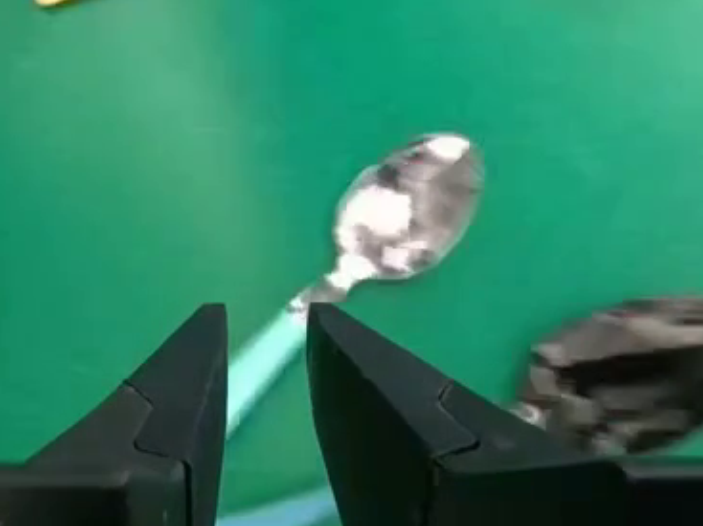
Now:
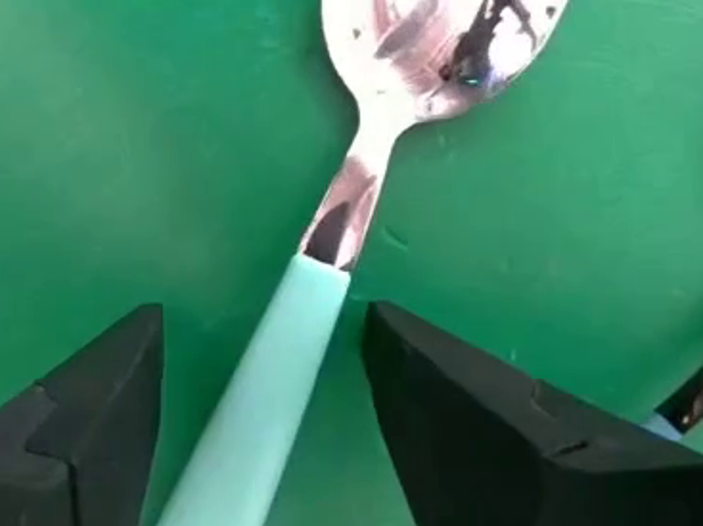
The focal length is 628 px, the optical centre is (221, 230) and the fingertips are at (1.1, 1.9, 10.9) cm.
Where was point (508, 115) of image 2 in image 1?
[421, 295]
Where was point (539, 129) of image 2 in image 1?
[436, 306]
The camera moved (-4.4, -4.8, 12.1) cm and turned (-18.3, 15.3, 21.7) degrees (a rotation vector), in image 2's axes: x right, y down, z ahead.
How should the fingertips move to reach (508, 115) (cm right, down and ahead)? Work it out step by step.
Same point in image 1: (421, 295)
Lens distortion: small
With the camera's turn undone = (421, 295) rotated by (18.3, -15.3, -21.7) degrees = (225, 50)
Disparity in x = 225 - 508 = -283 px
Pixels from centre = 225 - 221 = 4 px
Depth = (focal length × move right - pixels from centre × move ahead) / disparity = (628 × (-4.4) - 4 × 12.1) / (-283) = (-2763.2 - 48.4) / (-283) = -2811.6 / (-283) = 9.9 cm
Right of the camera = (x - centre x) × depth / focal length = (508 - 221) × 9.9 / 628 = 4.5 cm
Down from the camera = (y - centre y) × depth / focal length = (115 - 230) × 9.9 / 628 = -1.8 cm
Offset = (right, down, depth) - fingertips = (4.5, -1.8, 9.9) - (1.1, 1.9, 10.9) = (3.4, -3.7, -1.0) cm
Between the fingers? no
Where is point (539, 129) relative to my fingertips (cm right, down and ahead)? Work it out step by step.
Same point in image 1: (436, 306)
Lens distortion: small
With the camera's turn undone = (436, 306) rotated by (18.3, -15.3, -21.7) degrees = (241, 56)
Disparity in x = 241 - 539 = -298 px
Pixels from centre = 241 - 221 = 20 px
Depth = (focal length × move right - pixels from centre × move ahead) / disparity = (628 × (-4.4) - 20 × 12.1) / (-298) = (-2763.2 - 242) / (-298) = -3005.2 / (-298) = 10.1 cm
Right of the camera = (x - centre x) × depth / focal length = (539 - 221) × 10.1 / 628 = 5.1 cm
Down from the camera = (y - centre y) × depth / focal length = (129 - 230) × 10.1 / 628 = -1.6 cm
Offset = (right, down, depth) - fingertips = (5.1, -1.6, 10.1) - (1.1, 1.9, 10.9) = (4.0, -3.5, -0.8) cm
Between the fingers? no
